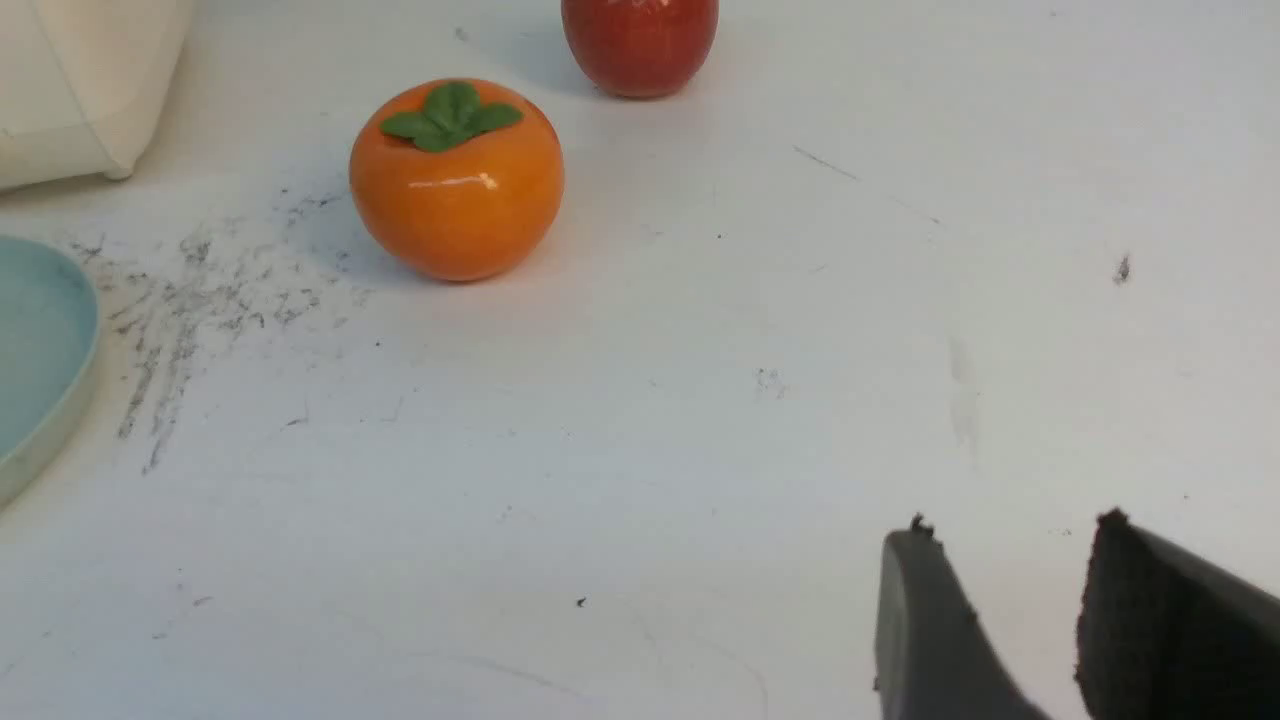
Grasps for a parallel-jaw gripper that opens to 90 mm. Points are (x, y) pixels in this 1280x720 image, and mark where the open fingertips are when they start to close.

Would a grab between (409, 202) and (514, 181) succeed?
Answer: No

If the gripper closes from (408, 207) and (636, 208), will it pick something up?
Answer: No

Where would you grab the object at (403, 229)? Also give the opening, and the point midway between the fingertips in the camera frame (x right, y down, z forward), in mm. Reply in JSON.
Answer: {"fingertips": [[345, 212], [574, 172]], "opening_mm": 90, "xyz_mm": [-77, -73, 357]}

